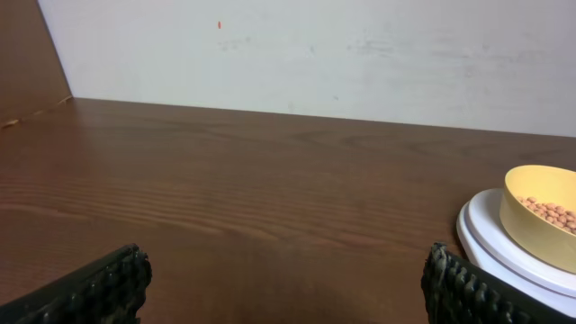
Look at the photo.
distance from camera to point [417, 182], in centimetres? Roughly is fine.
42 centimetres
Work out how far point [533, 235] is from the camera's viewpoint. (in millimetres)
253 millimetres
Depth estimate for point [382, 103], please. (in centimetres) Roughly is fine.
58 centimetres
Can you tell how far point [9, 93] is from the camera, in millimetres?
513 millimetres
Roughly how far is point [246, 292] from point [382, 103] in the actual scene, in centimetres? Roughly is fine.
46 centimetres
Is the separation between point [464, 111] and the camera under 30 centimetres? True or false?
False
